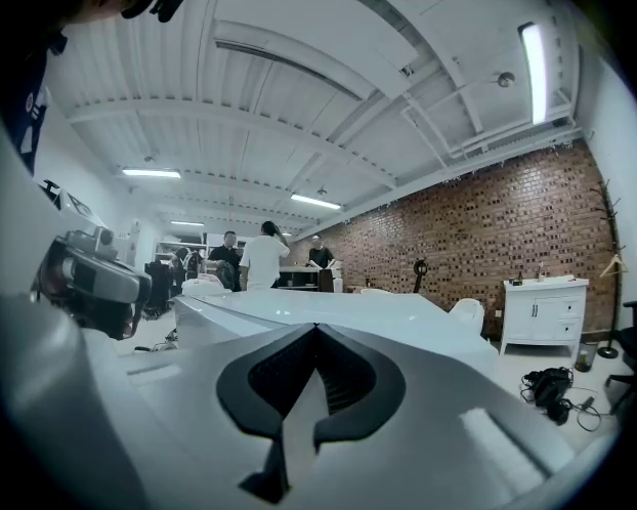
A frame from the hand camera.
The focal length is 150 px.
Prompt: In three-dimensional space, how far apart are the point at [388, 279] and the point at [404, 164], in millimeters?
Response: 2173 mm

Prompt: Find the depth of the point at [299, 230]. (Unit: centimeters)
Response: Somewhere near 494.2 cm.

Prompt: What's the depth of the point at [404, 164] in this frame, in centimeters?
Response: Looks like 229.7 cm.

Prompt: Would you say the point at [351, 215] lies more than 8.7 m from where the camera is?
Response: No.

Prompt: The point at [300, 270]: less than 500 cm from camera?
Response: Yes.

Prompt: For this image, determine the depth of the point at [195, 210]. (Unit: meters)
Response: It's about 3.979 m away.

